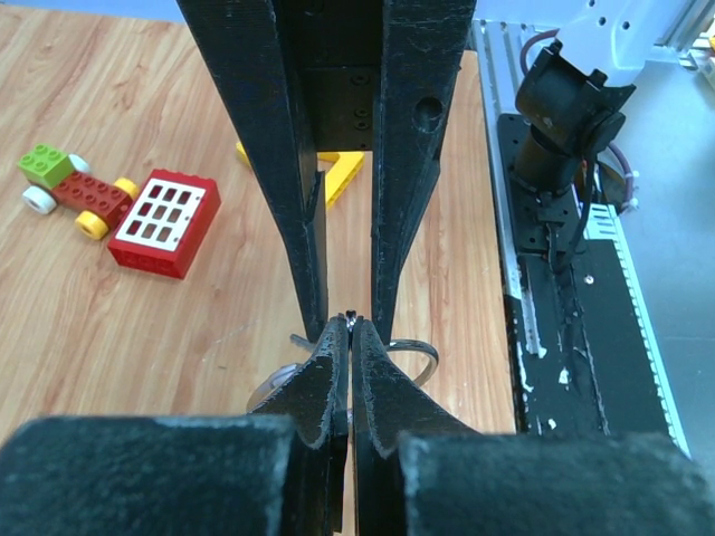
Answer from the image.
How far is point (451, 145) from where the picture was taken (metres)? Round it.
0.56
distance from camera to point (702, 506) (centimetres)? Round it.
3
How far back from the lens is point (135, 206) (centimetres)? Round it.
44
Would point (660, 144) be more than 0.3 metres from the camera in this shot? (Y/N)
Y
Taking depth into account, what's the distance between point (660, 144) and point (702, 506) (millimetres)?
671
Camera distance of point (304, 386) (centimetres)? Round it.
9
